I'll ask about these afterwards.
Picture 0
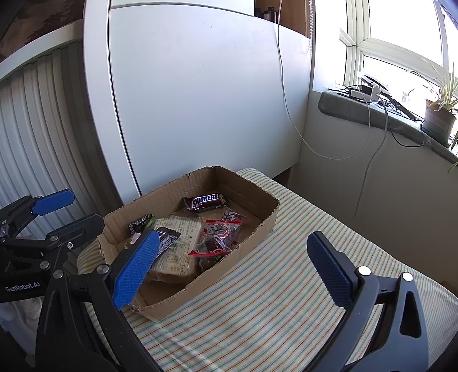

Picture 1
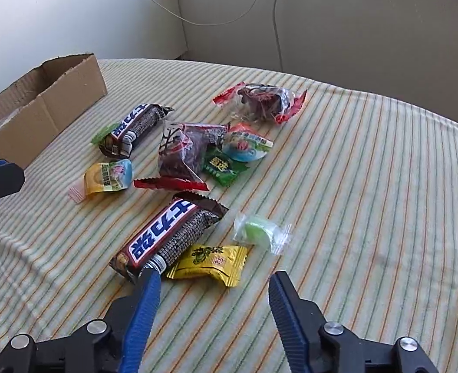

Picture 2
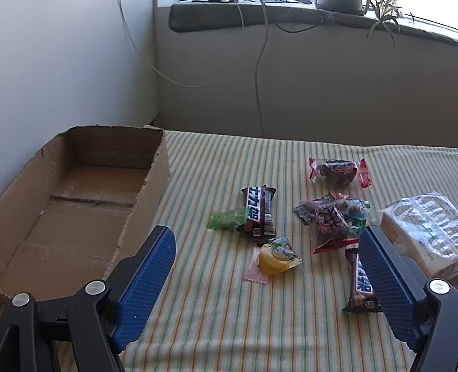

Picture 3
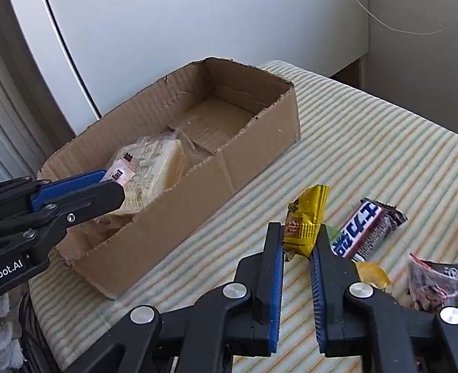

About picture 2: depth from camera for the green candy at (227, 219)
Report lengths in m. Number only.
0.307

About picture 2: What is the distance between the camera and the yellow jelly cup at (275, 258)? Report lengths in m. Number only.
0.255

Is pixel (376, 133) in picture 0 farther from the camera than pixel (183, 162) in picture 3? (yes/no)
Yes.

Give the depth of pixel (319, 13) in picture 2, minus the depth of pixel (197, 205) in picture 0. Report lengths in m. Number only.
0.263

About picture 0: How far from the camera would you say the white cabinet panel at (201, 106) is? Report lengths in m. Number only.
0.326

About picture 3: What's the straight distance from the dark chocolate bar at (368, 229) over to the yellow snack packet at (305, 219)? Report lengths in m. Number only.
0.109

